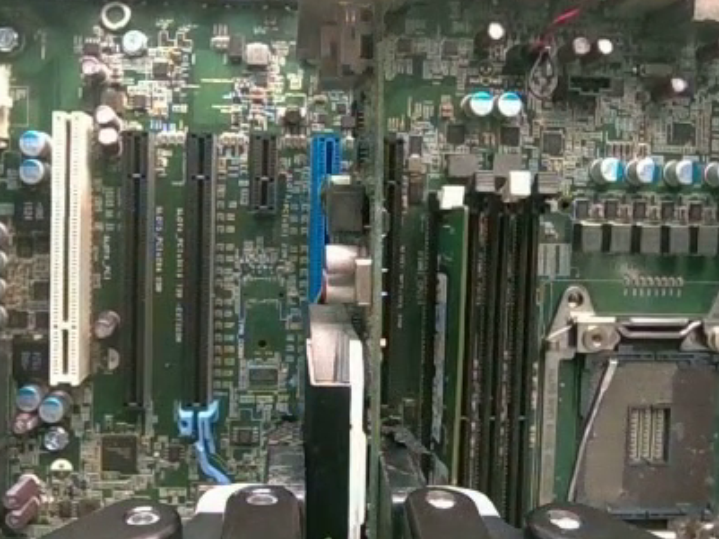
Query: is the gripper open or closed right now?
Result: It's closed on the upright card in the middle.
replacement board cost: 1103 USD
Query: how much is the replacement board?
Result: The replacement board costs 1103 USD.
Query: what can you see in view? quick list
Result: A green motherboard with expansion slots, memory slots, capacitors and a processor socket, a card held upright over it, and the black gripper fingers.
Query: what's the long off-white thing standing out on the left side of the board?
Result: It's a PCI expansion slot.
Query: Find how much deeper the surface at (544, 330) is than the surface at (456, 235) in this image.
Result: It's 3.5 cm farther away.
